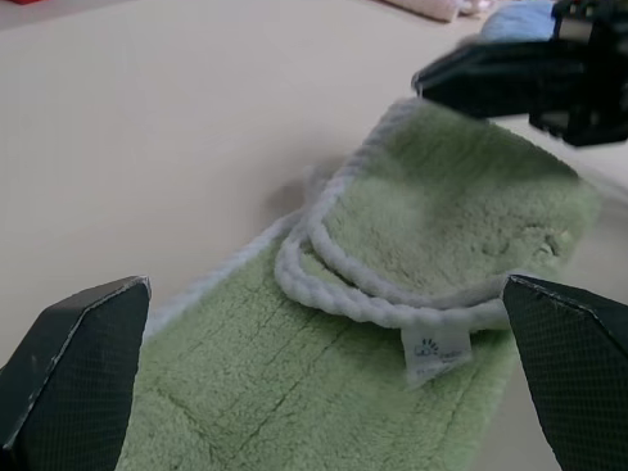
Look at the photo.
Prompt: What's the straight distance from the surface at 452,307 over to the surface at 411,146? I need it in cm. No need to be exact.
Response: 10 cm

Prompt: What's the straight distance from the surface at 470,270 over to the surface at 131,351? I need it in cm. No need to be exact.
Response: 16 cm

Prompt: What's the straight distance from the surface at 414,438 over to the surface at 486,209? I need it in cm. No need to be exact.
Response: 11 cm

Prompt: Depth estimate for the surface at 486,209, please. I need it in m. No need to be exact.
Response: 0.24 m

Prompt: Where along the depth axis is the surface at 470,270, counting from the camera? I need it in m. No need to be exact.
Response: 0.21 m

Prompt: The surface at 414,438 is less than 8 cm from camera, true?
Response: no

